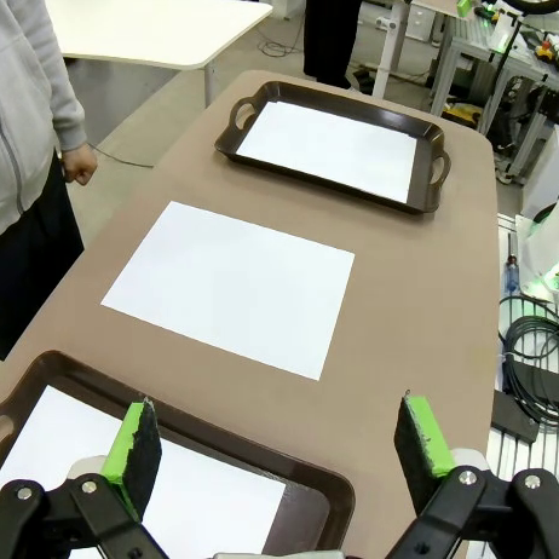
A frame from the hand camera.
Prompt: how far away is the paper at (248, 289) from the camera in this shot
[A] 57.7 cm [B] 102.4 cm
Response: [A] 57.7 cm

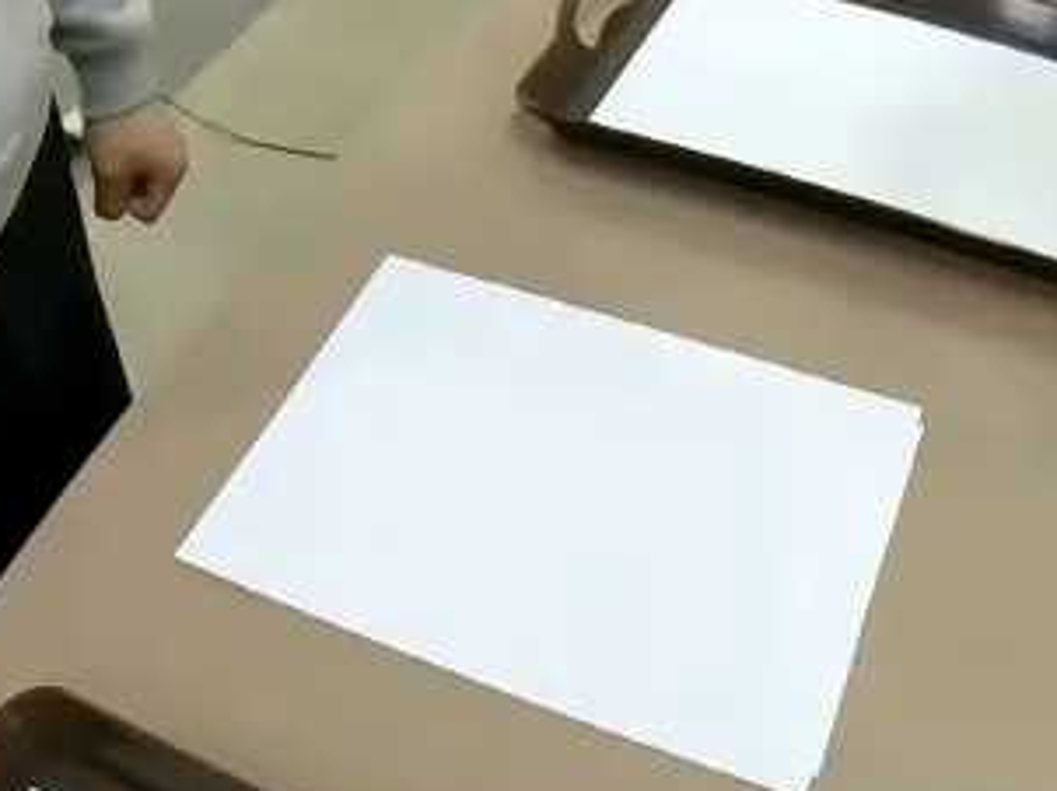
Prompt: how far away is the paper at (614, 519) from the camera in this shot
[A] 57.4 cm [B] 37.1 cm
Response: [A] 57.4 cm

